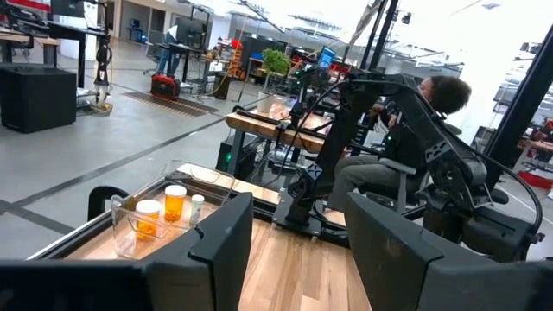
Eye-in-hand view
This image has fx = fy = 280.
| camera proximity point 411,281 vs point 131,59 | Point 411,281 |
| viewer distance to point 104,155 | 2.7 metres |
| point 256,273 observed depth | 0.5 metres |
